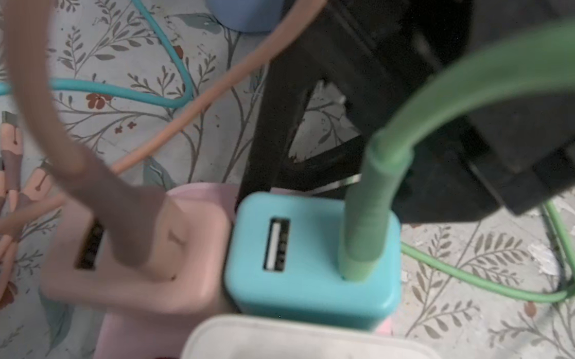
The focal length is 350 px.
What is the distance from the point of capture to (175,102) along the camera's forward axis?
0.615ft

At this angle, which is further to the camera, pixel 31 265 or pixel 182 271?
pixel 31 265

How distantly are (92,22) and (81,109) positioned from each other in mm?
56

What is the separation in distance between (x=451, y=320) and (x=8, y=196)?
0.21 metres

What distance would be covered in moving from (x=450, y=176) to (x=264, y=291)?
0.160 feet

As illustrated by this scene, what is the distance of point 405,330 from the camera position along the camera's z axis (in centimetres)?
14.2

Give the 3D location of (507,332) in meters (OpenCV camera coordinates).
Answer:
(0.093, 0.060, 0.140)

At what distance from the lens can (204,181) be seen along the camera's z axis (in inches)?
6.77

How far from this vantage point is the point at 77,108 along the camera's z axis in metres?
0.19

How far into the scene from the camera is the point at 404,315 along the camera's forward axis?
144mm

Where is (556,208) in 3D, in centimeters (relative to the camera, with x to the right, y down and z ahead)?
(12.8, 1.3, 15.9)

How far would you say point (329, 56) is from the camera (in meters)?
0.07

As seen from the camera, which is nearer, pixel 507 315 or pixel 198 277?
pixel 198 277

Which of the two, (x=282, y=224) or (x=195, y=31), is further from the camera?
(x=195, y=31)

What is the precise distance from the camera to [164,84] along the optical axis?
19.4cm

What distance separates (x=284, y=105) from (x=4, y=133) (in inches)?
6.26

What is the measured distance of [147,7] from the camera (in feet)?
0.70
